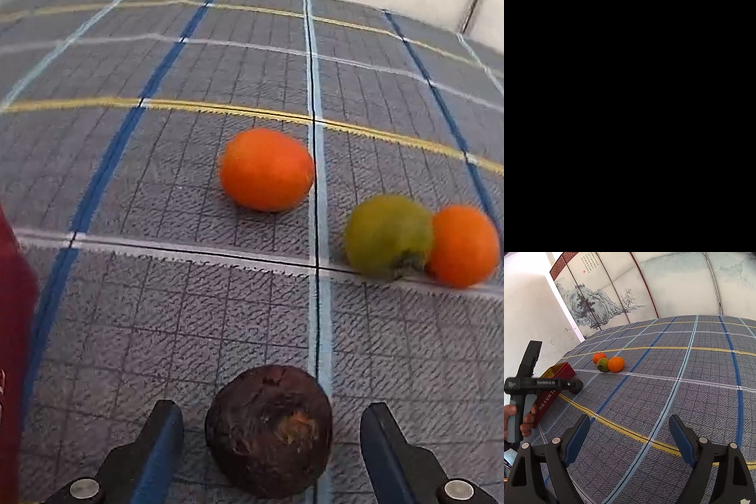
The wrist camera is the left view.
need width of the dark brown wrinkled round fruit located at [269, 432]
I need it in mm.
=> 36 millimeters
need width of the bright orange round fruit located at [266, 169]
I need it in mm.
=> 40 millimeters
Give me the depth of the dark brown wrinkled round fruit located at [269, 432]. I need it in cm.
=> 10 centimeters
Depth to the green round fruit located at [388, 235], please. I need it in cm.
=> 14 centimeters
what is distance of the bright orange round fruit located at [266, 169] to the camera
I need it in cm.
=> 16 centimeters
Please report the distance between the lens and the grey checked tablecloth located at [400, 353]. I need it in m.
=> 0.15 meters
